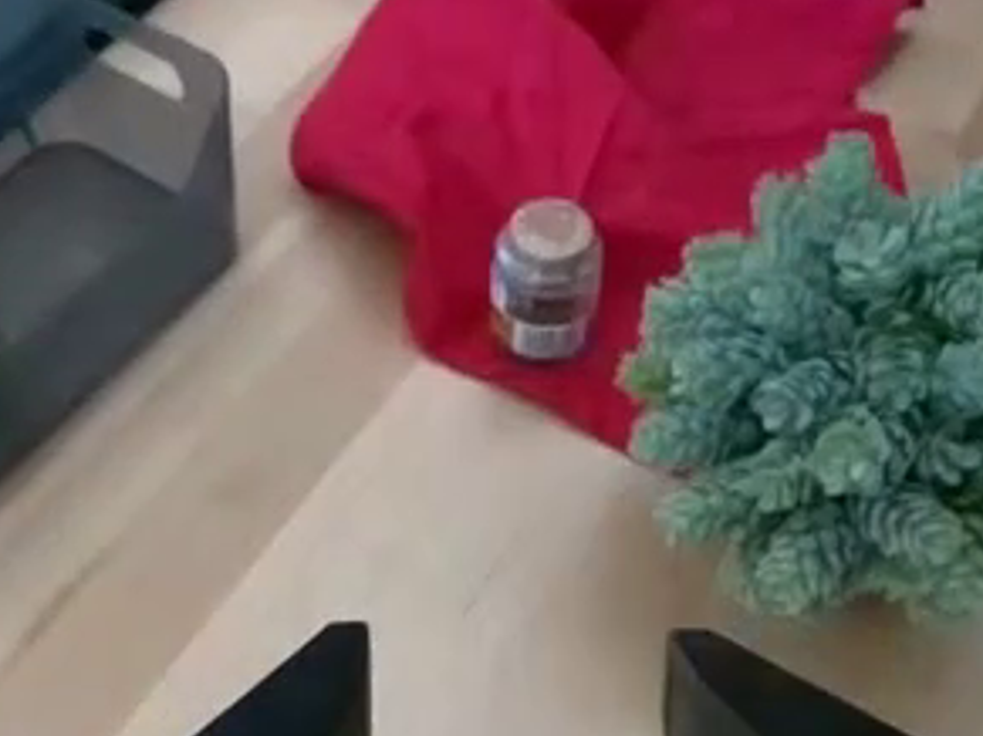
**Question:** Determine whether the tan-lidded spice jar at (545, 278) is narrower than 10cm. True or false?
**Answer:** True

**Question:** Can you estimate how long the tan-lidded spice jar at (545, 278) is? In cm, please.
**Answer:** The maximum extent of the tan-lidded spice jar at (545, 278) is roughly 6.1cm.

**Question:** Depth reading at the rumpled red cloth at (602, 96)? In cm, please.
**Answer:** The camera is separated from the rumpled red cloth at (602, 96) by 45.4cm.

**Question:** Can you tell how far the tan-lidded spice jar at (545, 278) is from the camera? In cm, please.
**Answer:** Measured from the camera, the tan-lidded spice jar at (545, 278) is 39.9cm away.

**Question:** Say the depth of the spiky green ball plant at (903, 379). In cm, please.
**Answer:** The spiky green ball plant at (903, 379) sits 27.8cm from the camera.

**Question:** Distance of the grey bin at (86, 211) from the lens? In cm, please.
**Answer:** The distance between the lens and the grey bin at (86, 211) is 49.8cm.

